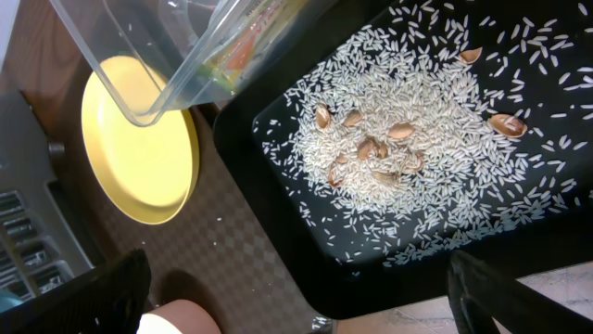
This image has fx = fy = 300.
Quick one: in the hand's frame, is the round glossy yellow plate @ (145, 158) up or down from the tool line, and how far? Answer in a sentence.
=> The up/down offset of the round glossy yellow plate @ (145, 158) from the tool axis, in the gripper's frame, is 6.7 cm down.
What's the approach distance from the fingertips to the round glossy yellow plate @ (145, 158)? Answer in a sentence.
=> Along where the gripper points, the separation between its tips and the round glossy yellow plate @ (145, 158) is 25.0 cm.
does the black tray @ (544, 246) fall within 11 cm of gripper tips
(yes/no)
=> No.
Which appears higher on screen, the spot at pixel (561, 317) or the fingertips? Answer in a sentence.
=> The fingertips are higher in the frame.
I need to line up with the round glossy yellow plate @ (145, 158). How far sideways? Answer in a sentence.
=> The lateral offset of the round glossy yellow plate @ (145, 158) from the gripper fingertips is 17.6 cm to the left.
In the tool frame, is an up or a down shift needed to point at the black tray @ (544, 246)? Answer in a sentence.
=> For pointing at the black tray @ (544, 246), the required vertical shift in the gripper frame is down.
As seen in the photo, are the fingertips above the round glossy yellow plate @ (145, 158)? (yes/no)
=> No.
